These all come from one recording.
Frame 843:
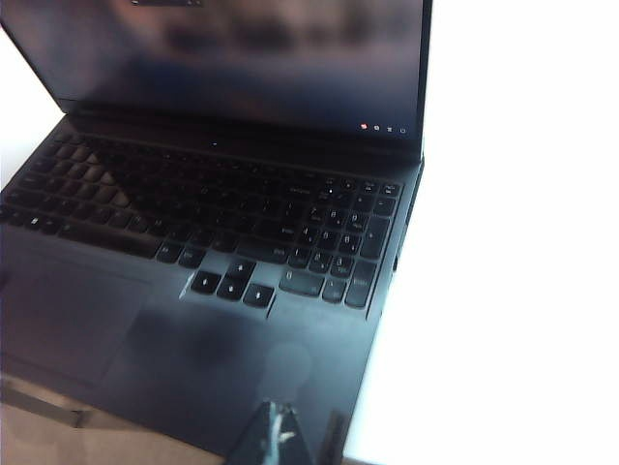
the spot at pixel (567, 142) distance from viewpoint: 14.0 inches
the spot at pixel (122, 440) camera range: 41.1 inches
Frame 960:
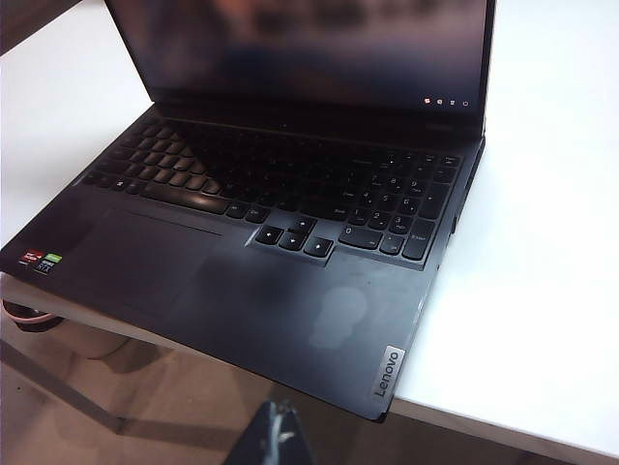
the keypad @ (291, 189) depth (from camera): 14.1 inches
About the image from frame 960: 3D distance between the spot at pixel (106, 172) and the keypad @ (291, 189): 7.8 inches
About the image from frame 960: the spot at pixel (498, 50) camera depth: 18.6 inches
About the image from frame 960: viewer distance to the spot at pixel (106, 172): 16.9 inches
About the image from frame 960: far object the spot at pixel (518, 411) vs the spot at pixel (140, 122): the spot at pixel (140, 122)
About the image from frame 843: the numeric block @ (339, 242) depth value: 12.3 inches
